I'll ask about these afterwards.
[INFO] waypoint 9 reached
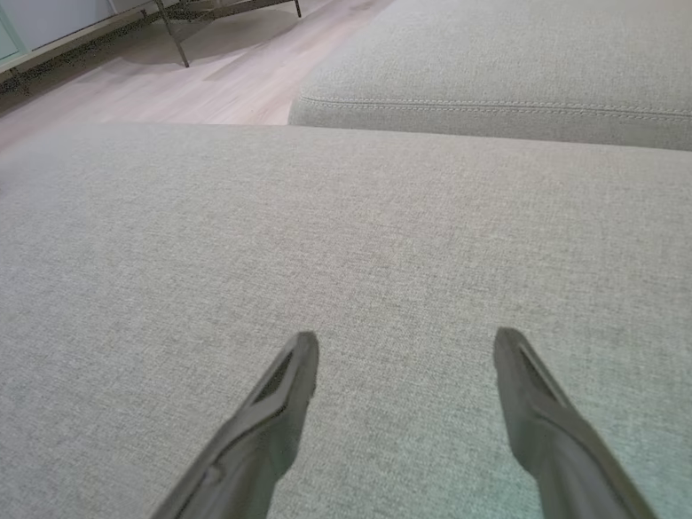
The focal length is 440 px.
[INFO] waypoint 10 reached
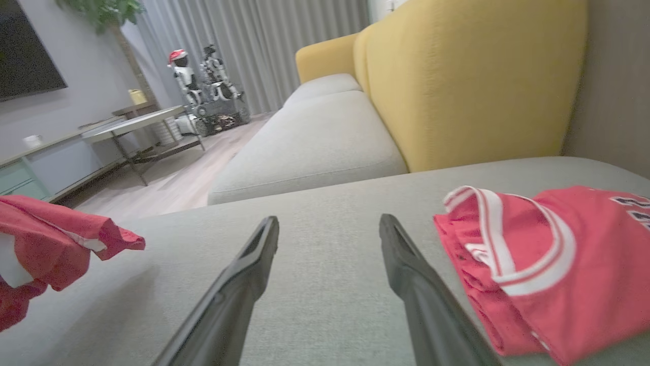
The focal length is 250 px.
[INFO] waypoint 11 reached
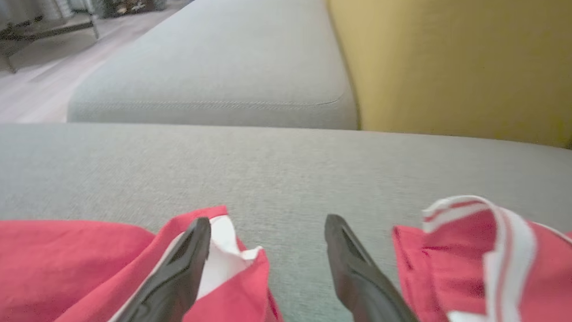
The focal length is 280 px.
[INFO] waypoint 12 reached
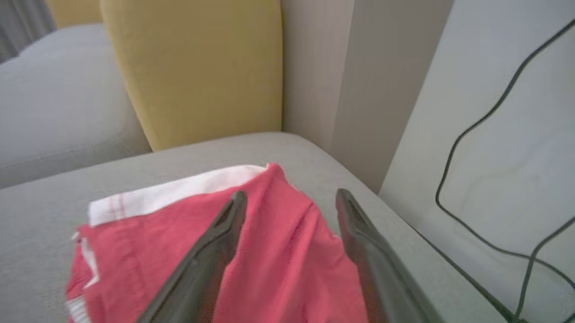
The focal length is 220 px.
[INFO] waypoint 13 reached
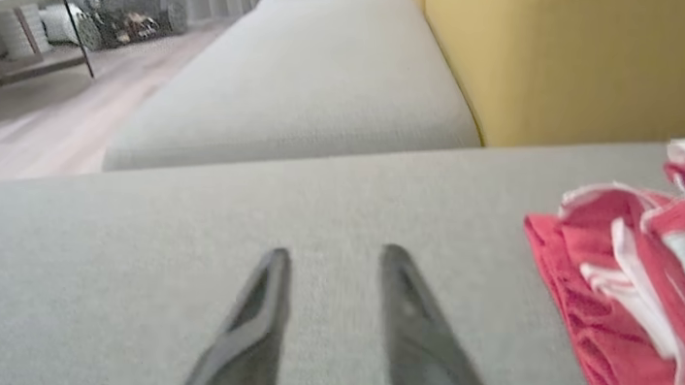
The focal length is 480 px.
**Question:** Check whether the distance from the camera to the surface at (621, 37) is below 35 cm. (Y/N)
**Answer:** N

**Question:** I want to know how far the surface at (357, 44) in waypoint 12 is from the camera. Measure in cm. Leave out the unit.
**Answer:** 34.3

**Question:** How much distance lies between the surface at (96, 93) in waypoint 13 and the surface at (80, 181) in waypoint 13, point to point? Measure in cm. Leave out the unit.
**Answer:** 197.0

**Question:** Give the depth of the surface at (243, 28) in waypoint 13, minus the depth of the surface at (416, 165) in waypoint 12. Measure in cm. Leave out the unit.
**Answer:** 70.9

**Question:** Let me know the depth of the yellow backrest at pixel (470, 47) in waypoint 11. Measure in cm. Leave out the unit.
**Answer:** 37.8

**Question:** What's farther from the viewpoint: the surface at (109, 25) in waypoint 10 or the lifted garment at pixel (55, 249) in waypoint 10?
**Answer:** surface at (109, 25) in waypoint 10

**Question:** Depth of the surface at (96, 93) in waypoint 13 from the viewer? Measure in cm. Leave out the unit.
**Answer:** 222.4

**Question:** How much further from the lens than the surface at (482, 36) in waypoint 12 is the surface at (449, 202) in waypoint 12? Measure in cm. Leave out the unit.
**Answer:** 12.2

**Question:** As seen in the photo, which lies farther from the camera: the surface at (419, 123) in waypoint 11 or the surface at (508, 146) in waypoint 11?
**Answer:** surface at (419, 123) in waypoint 11

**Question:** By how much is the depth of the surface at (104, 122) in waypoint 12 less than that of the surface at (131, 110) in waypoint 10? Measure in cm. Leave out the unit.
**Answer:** 205.2

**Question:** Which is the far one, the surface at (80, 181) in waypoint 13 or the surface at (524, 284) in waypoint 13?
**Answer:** surface at (80, 181) in waypoint 13

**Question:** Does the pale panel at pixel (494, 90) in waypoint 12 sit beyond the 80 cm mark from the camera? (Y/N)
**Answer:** N

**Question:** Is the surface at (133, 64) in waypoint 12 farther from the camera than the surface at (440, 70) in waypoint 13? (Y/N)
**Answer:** N

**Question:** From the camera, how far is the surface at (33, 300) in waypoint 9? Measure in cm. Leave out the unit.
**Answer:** 24.9

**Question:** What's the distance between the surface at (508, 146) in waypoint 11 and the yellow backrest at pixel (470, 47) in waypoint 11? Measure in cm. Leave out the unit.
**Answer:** 12.9

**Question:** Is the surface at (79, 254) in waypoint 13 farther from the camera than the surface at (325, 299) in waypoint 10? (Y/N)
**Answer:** Y

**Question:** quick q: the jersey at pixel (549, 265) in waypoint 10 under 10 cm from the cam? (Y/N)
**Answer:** N

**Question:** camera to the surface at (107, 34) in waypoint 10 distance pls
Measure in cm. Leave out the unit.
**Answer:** 272.0

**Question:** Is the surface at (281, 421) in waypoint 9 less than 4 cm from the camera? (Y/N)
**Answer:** N

